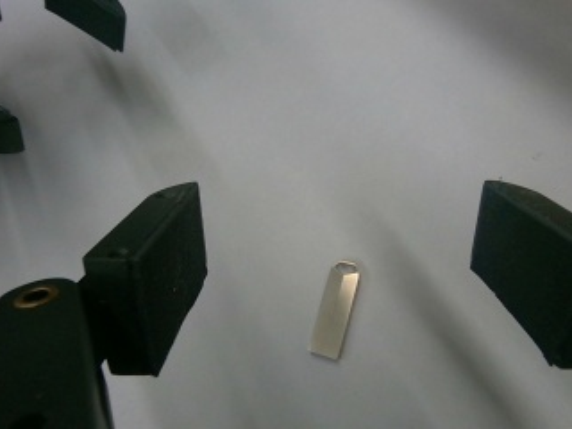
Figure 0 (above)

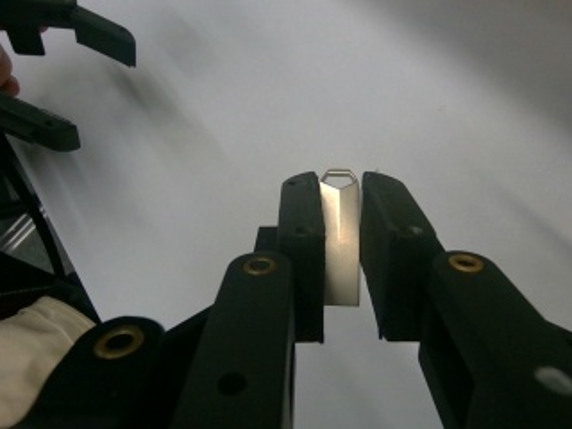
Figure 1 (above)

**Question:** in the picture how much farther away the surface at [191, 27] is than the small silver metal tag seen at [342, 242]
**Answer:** 224 mm

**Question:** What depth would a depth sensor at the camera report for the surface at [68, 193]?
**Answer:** 317 mm

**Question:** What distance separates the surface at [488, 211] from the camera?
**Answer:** 192 mm

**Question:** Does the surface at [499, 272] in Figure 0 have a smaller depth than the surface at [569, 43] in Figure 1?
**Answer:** Yes

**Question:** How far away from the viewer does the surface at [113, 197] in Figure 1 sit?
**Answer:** 297 mm

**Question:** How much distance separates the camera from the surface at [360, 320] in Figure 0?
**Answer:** 151 mm

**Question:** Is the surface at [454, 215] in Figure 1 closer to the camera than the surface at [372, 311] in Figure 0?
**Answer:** No

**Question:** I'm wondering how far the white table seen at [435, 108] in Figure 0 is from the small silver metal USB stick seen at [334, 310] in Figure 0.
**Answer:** 102 mm

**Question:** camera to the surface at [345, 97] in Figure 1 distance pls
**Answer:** 243 mm

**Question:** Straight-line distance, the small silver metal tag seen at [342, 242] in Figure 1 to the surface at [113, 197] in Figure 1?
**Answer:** 248 mm

